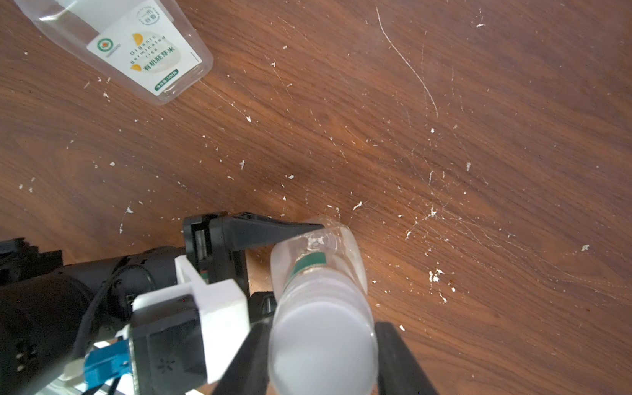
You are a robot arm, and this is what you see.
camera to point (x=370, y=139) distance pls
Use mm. Approx. 302 millimetres.
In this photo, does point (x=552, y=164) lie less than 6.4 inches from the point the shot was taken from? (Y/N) N.
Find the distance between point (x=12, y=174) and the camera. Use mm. Approx. 284 millimetres.
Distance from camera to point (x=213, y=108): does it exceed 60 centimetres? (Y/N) N.
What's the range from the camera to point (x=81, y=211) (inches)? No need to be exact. Approx. 11 inches.
